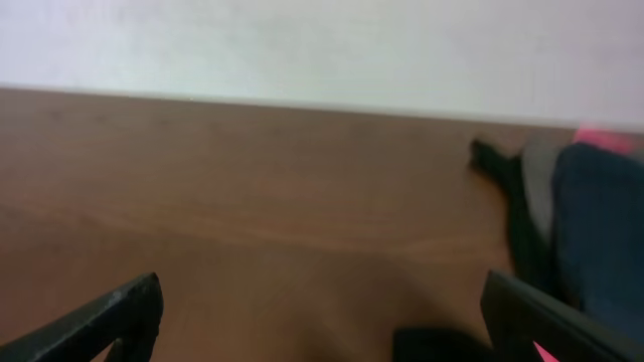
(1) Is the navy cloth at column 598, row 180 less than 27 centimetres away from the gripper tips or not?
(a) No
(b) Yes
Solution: a
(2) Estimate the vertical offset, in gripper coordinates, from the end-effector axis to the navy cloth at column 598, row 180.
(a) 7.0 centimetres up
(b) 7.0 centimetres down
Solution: b
